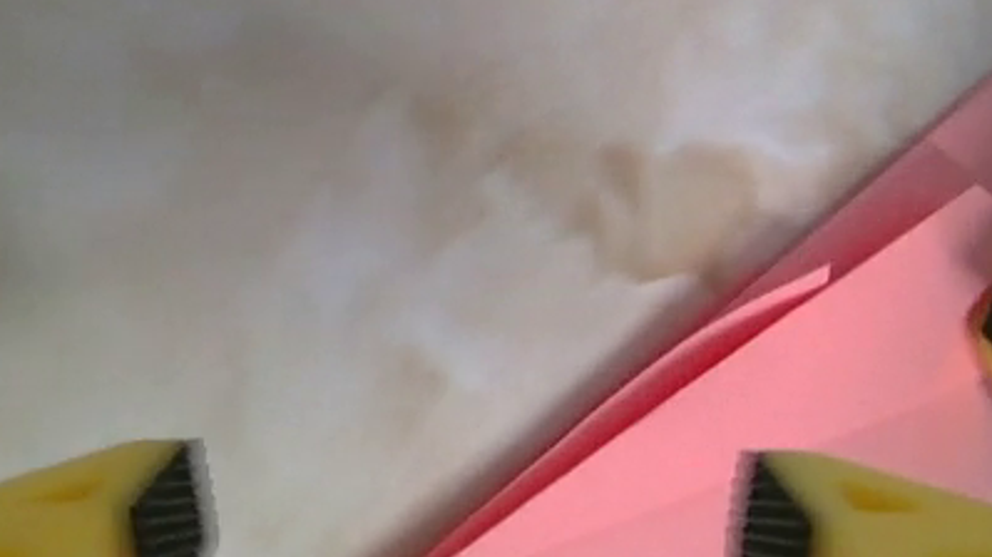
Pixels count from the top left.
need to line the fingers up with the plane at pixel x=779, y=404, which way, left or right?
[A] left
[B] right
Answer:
B
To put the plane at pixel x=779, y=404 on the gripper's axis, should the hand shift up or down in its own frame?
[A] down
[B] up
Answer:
A
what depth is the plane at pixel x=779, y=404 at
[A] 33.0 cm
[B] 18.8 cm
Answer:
B
